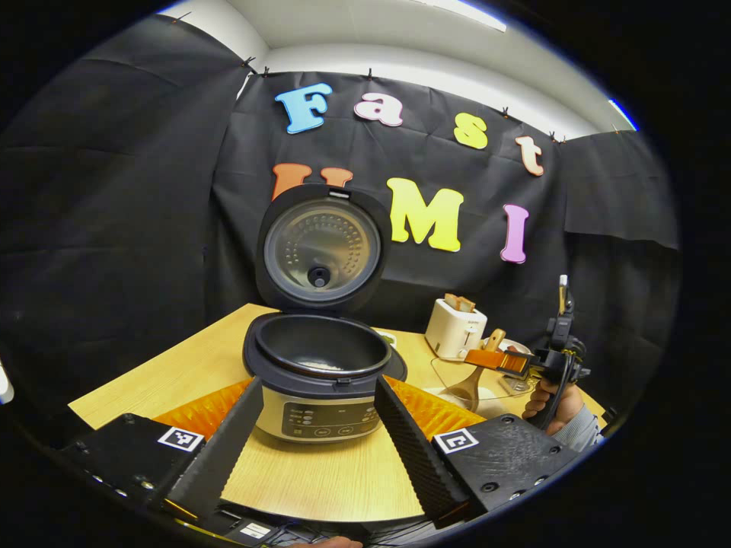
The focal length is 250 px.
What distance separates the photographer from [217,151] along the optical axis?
72.0 cm

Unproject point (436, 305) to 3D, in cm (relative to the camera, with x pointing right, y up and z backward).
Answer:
(23.5, -11.5, -76.6)

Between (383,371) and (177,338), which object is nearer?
(383,371)

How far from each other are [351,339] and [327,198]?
0.855 feet

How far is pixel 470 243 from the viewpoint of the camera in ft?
3.180

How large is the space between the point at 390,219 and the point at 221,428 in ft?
1.233

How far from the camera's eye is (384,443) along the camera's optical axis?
0.272 m

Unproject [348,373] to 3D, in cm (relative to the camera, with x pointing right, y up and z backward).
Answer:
(-1.5, -12.0, -23.8)

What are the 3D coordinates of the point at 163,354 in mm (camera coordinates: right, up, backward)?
(-394, -185, -331)

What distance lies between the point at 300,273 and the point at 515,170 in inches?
46.93

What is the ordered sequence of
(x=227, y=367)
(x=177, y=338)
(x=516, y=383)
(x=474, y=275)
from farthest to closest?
(x=474, y=275)
(x=177, y=338)
(x=516, y=383)
(x=227, y=367)

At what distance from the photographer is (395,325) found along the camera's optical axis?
97.4 centimetres

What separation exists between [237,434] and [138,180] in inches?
33.41

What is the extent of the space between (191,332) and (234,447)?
3.087 ft

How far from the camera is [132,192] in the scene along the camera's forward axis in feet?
1.444

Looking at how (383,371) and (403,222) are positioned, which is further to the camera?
(403,222)

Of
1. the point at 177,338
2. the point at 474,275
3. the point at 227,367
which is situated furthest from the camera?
the point at 474,275

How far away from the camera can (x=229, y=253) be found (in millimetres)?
847

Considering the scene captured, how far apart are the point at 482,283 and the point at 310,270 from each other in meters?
0.852

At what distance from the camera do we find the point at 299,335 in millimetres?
373

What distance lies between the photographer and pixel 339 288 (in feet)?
1.362

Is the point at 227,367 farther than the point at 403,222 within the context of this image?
No

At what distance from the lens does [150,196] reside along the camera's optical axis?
508mm
